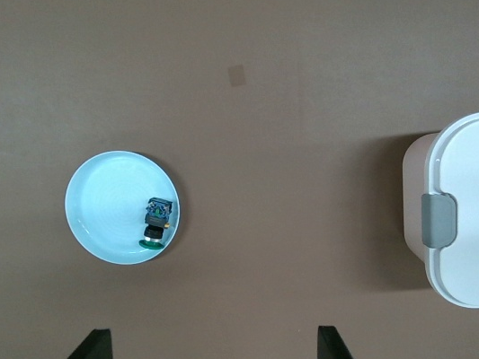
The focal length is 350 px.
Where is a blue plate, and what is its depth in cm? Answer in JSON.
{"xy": [97, 208], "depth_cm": 57.2}
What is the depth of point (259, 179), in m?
0.556
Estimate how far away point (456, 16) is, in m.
0.506
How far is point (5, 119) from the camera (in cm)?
55.4
